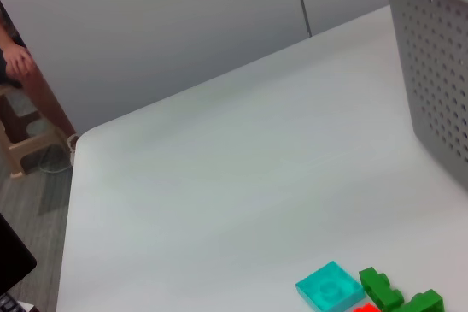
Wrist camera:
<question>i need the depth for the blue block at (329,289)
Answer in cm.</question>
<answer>33.5 cm</answer>
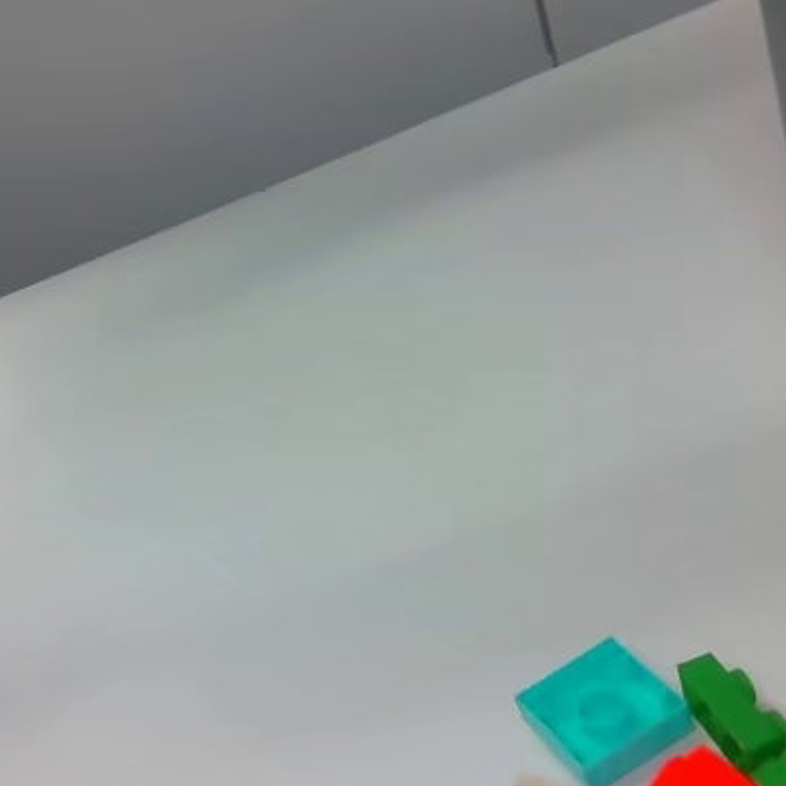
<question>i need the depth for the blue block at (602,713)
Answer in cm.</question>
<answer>33.4 cm</answer>
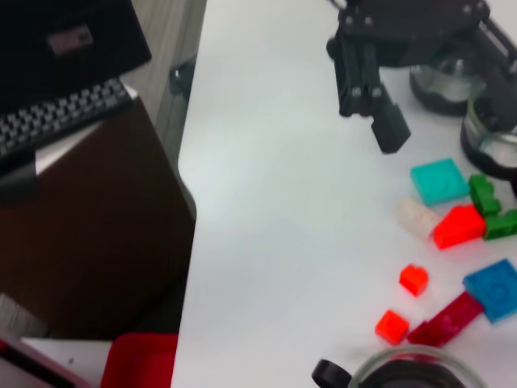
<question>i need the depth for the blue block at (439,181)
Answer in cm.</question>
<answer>36.2 cm</answer>
